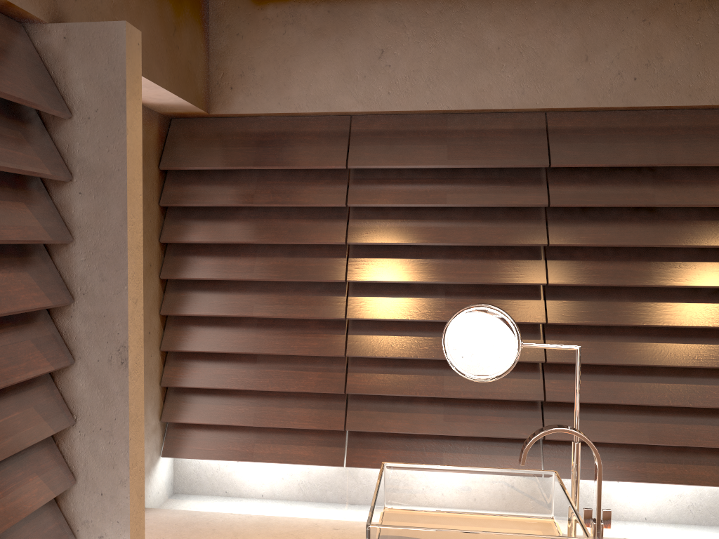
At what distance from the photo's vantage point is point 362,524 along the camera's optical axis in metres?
2.95

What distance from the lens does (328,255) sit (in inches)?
126

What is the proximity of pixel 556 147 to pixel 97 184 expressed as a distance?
2.10 meters

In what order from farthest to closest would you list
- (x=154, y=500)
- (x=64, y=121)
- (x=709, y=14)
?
(x=154, y=500), (x=709, y=14), (x=64, y=121)

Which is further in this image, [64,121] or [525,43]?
[525,43]

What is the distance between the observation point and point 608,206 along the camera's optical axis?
2963 millimetres

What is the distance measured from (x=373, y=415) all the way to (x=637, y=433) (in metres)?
1.28

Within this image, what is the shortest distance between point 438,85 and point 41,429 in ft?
7.57

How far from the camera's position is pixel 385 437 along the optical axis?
3207 millimetres

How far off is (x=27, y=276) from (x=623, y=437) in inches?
104

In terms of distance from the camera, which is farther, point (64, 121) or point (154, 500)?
point (154, 500)

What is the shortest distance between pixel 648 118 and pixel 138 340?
2.55 m

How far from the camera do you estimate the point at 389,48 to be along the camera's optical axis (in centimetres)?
312

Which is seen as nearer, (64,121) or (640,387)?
(64,121)

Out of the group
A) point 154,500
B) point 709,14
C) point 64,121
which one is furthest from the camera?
point 154,500

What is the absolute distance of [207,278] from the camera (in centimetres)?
322

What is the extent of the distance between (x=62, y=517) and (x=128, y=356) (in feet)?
1.83

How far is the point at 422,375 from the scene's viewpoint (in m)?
3.14

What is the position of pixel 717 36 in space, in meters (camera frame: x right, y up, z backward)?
(1.69, 1.10, -2.93)

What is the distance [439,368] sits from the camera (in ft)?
10.3

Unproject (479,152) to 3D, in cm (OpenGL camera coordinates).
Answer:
(59, 57, -305)

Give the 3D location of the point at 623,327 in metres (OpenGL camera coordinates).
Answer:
(1.30, -0.28, -3.05)

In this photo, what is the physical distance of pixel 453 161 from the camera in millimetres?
3039
